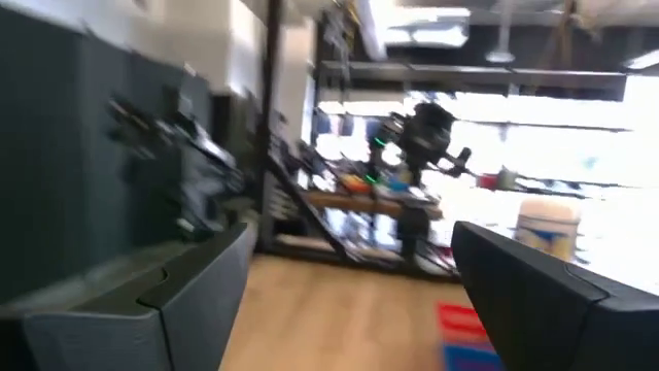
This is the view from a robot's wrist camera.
closer to camera: pixel x=64, y=276 or pixel x=317, y=120? pixel x=64, y=276
Is pixel x=39, y=21 more remote from the camera than pixel x=229, y=64? No.
Quick one: depth of pixel x=511, y=336 in metres? 0.09
